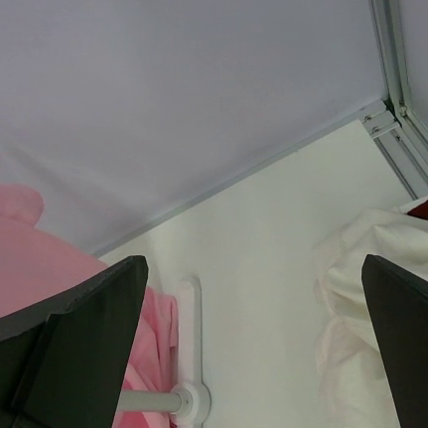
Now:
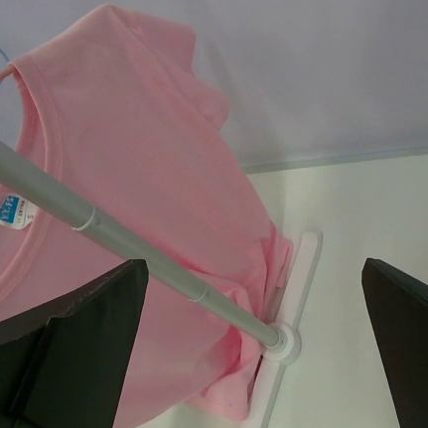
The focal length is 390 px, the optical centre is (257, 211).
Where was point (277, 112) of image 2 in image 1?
[112, 182]
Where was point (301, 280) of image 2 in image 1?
[190, 331]
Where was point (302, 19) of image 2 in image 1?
[82, 94]
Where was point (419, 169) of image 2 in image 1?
[262, 184]
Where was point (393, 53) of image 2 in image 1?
[182, 94]
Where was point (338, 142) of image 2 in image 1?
[184, 187]
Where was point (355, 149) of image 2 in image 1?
[203, 187]
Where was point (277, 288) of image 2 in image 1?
[171, 348]
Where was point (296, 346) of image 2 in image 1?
[204, 400]
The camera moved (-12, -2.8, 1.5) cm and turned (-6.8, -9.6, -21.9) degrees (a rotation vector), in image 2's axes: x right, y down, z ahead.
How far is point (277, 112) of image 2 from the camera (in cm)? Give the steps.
Same point in image 1: (112, 182)
Lens distortion: small
With the camera's turn undone = (112, 182) rotated by (6.8, 9.6, 21.9) degrees = (208, 99)
Disparity in x = 208 - 277 = -69 px
Pixels from centre = 208 - 257 = -49 px
Depth = (focal length * move right - pixels from centre * move ahead) / disparity = (390 * (-12) - (-49) * 1.5) / (-69) = (-4680 - (-73.5)) / (-69) = -4606.5 / (-69) = 66.8 cm
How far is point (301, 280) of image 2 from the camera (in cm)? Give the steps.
Same point in image 1: (190, 331)
Lens distortion: small
With the camera's turn undone = (190, 331) rotated by (6.8, 9.6, 21.9) degrees = (226, 261)
Disparity in x = 226 - 301 = -75 px
Pixels from centre = 226 - 257 = -31 px
Depth = (focal length * move right - pixels from centre * move ahead) / disparity = (390 * (-12) - (-31) * 1.5) / (-75) = (-4680 - (-46.5)) / (-75) = -4633.5 / (-75) = 61.8 cm
